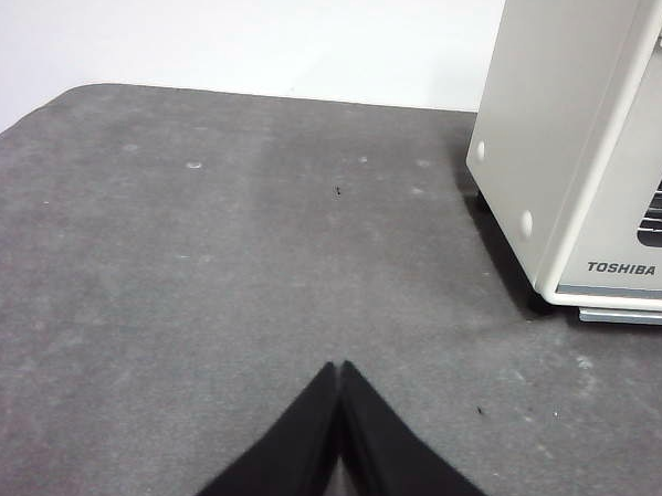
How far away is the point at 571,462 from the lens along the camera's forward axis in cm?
24.3

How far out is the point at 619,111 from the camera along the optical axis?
241 mm

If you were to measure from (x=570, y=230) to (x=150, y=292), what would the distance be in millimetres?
258

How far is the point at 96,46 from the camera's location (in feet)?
2.181

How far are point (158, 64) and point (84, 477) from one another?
58.5cm

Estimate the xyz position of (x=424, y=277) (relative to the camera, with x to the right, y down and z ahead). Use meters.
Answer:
(0.068, 0.022, 0.363)

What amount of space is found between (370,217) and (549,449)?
0.780 ft

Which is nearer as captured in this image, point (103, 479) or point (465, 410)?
point (103, 479)

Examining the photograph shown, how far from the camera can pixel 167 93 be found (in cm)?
67.5

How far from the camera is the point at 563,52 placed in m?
0.293

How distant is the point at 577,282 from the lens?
30.0cm

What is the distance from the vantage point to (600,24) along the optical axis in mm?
255

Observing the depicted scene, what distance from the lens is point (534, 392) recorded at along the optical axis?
27.8 centimetres

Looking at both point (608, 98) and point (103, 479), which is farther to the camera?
point (608, 98)

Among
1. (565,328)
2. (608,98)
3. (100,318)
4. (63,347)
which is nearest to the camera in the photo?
(608,98)

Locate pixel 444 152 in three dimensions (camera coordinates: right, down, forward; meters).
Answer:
(0.130, -0.109, 0.575)

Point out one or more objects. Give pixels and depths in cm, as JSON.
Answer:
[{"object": "TOSHIBA lettering", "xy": [619, 268], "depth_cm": 29.4}]

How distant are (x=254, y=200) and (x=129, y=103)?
0.973ft
